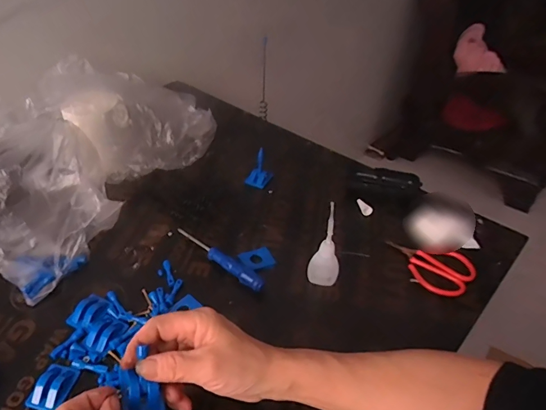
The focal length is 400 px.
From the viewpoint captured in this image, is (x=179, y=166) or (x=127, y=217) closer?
(x=127, y=217)

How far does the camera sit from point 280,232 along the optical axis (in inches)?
22.71

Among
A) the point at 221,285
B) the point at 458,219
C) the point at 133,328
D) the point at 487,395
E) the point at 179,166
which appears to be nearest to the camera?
the point at 487,395

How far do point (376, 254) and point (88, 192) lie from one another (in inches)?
15.04

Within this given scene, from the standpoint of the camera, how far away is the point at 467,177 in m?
1.93

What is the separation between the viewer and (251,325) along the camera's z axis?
46.4cm

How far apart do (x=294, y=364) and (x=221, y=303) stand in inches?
6.22

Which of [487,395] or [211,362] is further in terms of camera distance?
[487,395]

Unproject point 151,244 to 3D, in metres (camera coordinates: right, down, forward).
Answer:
(-0.168, 0.055, 0.545)

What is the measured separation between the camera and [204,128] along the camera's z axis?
70.8 cm

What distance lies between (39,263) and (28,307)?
5.4 cm

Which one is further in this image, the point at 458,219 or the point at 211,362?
the point at 458,219

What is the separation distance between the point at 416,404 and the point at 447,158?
175.2cm

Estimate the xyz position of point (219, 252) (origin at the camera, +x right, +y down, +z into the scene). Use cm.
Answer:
(-7.0, 6.1, 51.9)

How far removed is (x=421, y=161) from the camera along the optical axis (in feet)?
6.58

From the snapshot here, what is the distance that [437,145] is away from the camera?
1.90 metres

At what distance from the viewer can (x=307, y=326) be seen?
459 mm

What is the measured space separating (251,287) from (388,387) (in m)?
0.19

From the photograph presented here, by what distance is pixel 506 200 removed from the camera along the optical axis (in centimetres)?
187.5

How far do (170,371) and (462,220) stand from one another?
18.15 inches

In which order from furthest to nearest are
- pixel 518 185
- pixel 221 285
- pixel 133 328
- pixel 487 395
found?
pixel 518 185, pixel 221 285, pixel 133 328, pixel 487 395

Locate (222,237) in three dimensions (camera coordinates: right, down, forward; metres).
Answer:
(-0.071, 0.046, 0.560)

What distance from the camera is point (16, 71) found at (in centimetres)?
77.4
